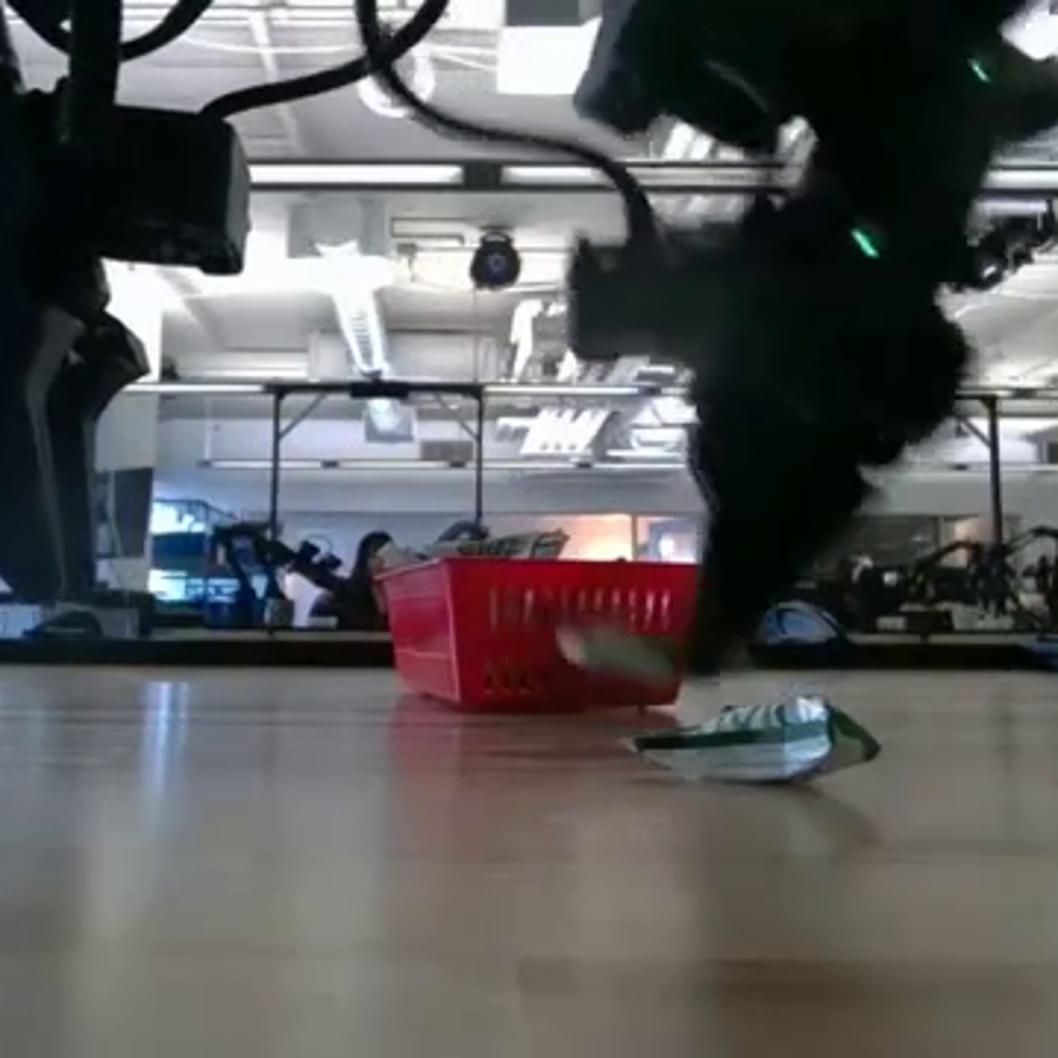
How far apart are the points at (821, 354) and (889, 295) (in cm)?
1.9
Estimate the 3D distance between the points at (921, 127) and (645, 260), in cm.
8.8
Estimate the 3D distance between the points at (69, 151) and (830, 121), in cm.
22.3
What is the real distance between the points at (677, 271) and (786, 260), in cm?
5.8
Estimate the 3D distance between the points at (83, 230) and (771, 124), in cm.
20.6
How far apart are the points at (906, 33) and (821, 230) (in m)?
0.063
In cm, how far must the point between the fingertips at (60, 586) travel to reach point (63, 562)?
1.7
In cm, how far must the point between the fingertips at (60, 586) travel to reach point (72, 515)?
2.7
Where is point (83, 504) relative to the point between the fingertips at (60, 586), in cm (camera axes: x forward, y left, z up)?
1.8, 0.0, 2.4
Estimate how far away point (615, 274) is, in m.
0.280
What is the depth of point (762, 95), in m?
0.279
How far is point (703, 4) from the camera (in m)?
0.267
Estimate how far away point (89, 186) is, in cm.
25.7
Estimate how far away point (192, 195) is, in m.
0.259
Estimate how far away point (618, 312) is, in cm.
29.8
